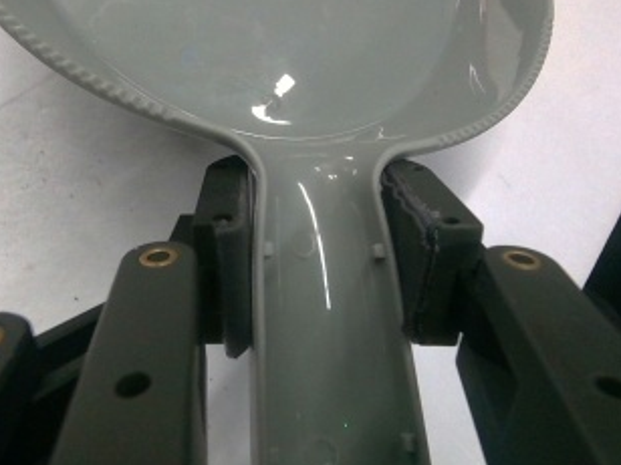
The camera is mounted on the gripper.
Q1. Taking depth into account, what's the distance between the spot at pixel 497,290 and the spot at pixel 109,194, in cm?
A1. Approx. 11.9 cm.

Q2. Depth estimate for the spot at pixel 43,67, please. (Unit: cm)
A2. Approx. 15.0 cm.

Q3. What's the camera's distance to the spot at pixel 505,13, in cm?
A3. Approx. 15.4 cm.

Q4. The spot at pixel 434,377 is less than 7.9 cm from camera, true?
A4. No.

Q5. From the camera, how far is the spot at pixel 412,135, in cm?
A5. Approx. 12.1 cm.

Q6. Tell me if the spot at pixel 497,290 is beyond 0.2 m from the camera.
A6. No.

